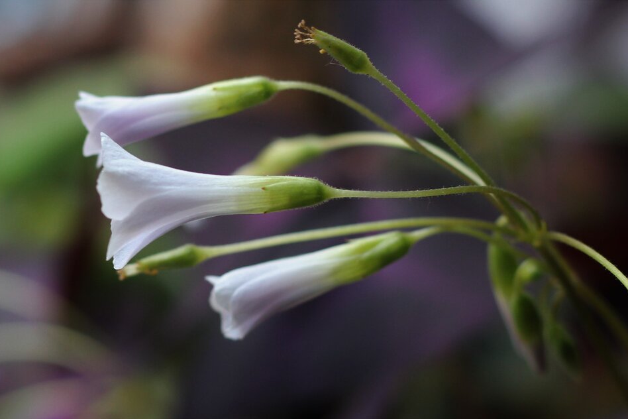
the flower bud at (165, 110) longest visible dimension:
1.8 cm
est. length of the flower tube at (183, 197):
1.8 cm
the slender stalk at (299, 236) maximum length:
3.5 cm
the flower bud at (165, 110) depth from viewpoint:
9.9 cm
